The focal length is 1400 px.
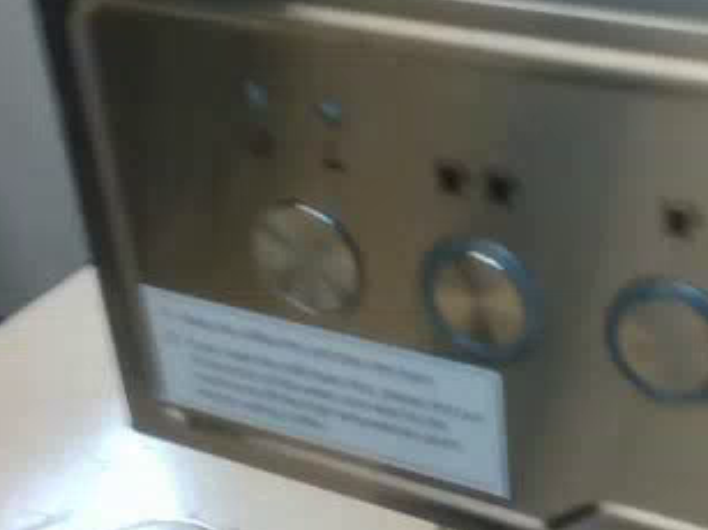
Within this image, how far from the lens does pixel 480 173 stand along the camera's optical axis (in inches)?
7.88

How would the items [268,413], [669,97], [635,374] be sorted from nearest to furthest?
[669,97]
[635,374]
[268,413]

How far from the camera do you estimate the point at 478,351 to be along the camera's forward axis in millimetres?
216

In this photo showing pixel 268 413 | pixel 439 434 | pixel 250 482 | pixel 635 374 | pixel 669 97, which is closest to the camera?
pixel 669 97

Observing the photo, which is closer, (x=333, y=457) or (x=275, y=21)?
(x=275, y=21)

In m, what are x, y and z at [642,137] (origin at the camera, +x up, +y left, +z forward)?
(0.017, -0.038, 0.184)

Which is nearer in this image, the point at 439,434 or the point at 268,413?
the point at 439,434

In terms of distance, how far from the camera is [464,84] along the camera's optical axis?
0.640 ft

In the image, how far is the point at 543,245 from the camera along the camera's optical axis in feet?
0.656

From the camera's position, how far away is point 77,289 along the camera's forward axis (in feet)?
2.539

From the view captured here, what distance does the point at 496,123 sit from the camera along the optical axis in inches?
7.68

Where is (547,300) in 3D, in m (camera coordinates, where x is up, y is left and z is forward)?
(-0.005, -0.028, 0.204)

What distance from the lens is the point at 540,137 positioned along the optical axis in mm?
192

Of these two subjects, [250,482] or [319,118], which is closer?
[319,118]

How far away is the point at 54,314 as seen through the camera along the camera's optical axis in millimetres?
755

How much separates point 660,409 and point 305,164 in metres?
0.065

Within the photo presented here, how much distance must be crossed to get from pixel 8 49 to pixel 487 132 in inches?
41.08

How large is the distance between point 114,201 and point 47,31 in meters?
0.029

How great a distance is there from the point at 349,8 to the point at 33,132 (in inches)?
41.58

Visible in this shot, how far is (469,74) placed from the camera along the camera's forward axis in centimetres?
19.4

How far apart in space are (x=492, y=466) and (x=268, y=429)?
0.046 metres

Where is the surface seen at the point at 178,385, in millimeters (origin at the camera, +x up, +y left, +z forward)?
(-22, 32, 259)
